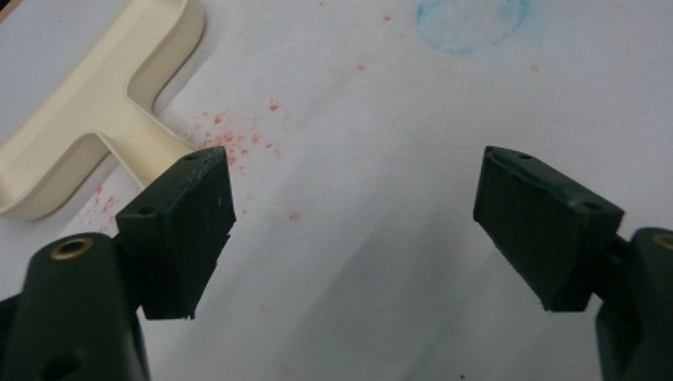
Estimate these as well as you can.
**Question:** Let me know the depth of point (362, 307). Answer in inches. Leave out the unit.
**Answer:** 4.8

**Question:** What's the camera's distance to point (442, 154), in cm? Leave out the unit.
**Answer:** 13.2

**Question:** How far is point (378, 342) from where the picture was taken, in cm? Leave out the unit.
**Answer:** 11.7

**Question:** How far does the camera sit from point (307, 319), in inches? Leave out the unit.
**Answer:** 5.0

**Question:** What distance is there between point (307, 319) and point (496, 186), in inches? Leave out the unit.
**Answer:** 3.2

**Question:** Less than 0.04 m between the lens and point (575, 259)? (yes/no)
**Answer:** no

